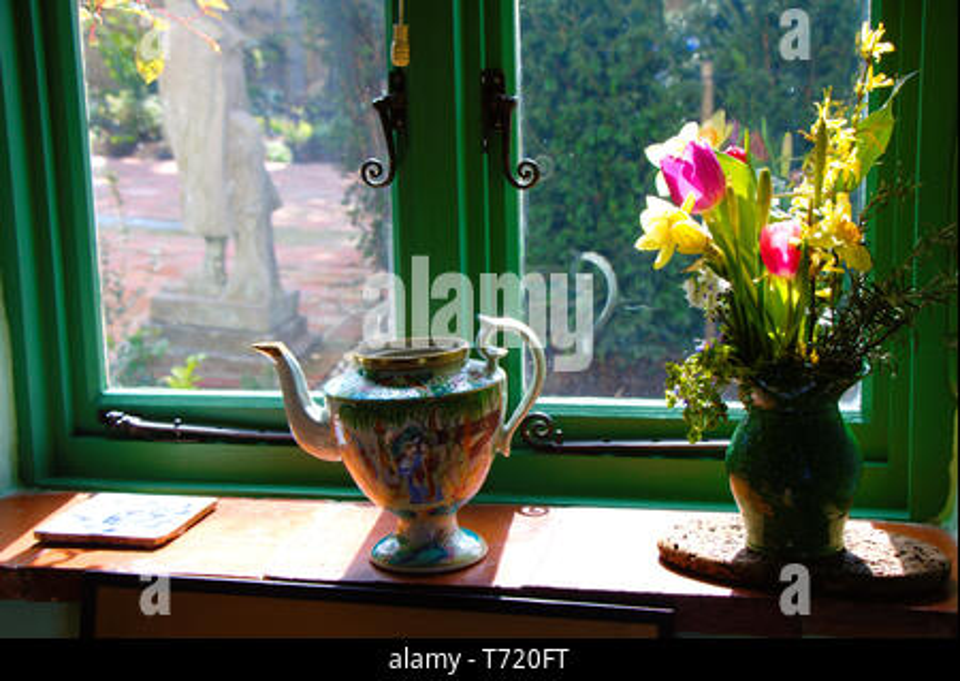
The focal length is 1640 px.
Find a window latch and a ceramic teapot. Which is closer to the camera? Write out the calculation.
Window latch: at (560, 445), depth ≈ 157.5 cm
Ceramic teapot: at (414, 434), depth ≈ 138.4 cm
Comparison: 138.4 < 157.5
Closer: ceramic teapot
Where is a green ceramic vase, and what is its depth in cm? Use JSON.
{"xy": [794, 477], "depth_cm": 134.4}
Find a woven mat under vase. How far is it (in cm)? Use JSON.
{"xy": [830, 575], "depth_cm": 134.4}
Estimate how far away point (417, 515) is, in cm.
143.3
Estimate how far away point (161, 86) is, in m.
1.650
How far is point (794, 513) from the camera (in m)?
1.351
